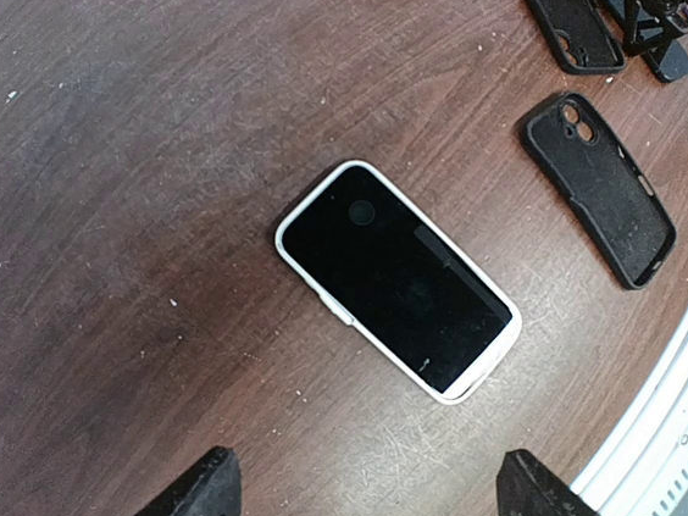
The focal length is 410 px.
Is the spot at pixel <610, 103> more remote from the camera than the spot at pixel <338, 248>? yes
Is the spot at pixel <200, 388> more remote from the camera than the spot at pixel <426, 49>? no
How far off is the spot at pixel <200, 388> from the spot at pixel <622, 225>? about 31.5 cm
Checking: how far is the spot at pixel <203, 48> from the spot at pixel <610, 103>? about 32.5 cm
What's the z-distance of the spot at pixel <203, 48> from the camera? about 26.1 cm
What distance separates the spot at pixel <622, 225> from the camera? about 25.8 cm
